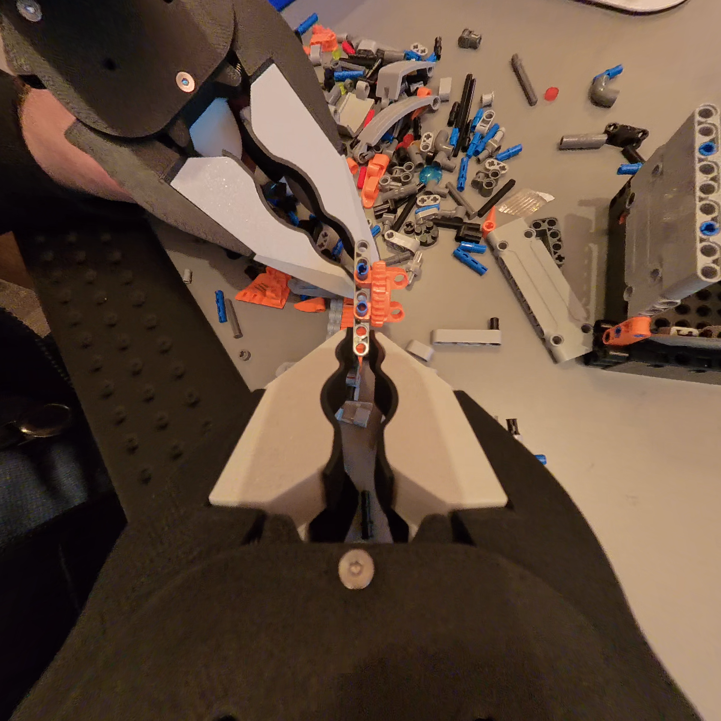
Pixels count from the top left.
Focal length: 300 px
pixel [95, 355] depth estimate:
21cm
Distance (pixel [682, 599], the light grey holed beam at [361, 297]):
20cm
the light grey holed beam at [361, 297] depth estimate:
14cm
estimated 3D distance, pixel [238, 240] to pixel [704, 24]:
33cm
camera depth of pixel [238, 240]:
14cm
